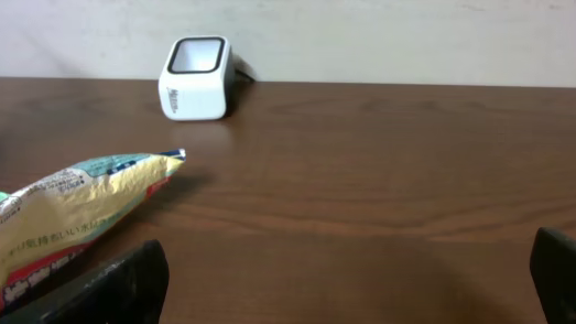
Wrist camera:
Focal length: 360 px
From the fingertips, the distance to the pale yellow plastic snack bag located at column 52, row 217 comes to 255mm.
